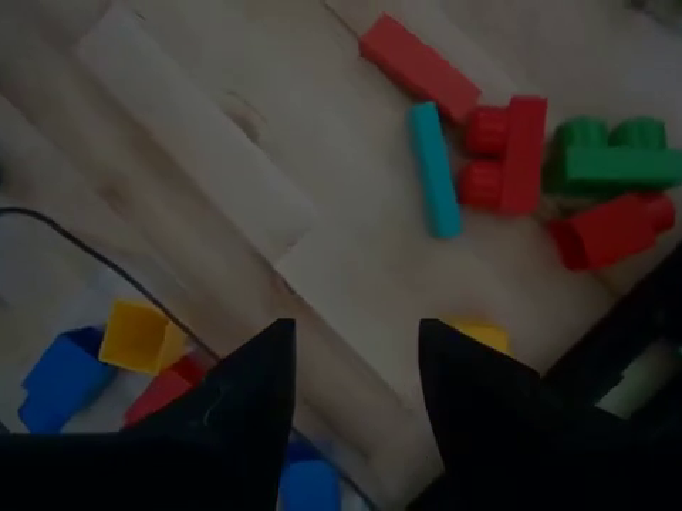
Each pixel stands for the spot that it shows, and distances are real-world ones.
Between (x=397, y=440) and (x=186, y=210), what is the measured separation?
194 millimetres

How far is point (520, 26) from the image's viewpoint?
11.28 inches

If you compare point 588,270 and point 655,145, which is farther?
point 588,270

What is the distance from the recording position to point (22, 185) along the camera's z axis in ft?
0.936

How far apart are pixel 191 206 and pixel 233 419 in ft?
0.803

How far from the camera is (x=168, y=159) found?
0.937 ft

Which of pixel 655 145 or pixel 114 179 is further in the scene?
pixel 114 179

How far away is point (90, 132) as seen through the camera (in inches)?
11.24

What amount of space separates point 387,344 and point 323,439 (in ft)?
0.234

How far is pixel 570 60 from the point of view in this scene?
0.287m

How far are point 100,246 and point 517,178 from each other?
9.97 inches

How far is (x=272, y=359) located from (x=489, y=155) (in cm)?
22.8

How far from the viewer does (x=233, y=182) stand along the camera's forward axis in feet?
0.937

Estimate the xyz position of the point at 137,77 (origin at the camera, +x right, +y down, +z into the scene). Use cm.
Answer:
(-12.9, -11.3, 28.5)

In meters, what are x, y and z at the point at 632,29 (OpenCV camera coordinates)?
(0.176, -0.137, 0.287)

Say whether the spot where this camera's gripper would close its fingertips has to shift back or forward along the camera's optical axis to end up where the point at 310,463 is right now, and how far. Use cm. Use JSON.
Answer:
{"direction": "forward", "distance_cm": 13.9}

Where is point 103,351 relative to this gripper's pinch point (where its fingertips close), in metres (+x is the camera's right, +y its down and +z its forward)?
(-0.123, 0.029, 0.114)

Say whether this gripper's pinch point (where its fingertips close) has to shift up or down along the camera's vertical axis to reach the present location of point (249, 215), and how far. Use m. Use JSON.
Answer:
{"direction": "up", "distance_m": 0.044}

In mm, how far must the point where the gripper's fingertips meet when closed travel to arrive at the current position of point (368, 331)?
179

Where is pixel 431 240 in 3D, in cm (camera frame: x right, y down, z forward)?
(5.5, -0.9, 28.6)

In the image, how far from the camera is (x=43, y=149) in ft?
0.936

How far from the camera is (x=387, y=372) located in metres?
0.286

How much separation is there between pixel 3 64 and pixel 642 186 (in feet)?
1.291

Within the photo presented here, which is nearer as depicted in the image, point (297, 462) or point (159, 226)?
point (297, 462)

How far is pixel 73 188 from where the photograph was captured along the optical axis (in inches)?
11.24
